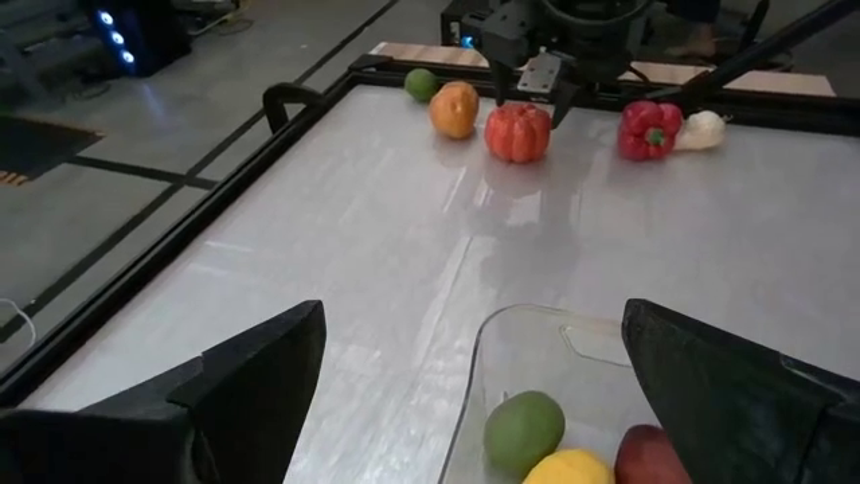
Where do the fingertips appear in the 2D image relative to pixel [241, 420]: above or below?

Above.

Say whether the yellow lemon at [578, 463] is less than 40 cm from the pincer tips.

Yes.

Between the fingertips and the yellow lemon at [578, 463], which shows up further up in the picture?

The fingertips.

